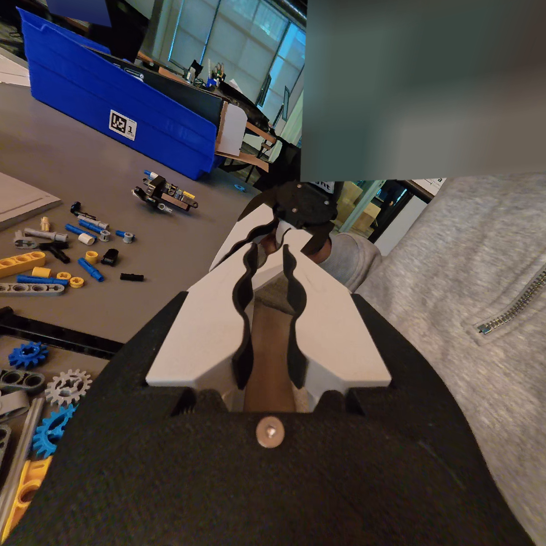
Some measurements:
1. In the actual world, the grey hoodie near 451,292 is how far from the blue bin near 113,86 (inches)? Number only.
20.4
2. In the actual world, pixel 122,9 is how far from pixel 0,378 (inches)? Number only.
103.2
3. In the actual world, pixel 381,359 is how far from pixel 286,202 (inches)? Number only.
9.1
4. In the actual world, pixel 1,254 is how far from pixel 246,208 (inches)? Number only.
7.6
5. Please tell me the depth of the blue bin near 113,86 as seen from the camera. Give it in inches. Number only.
14.0
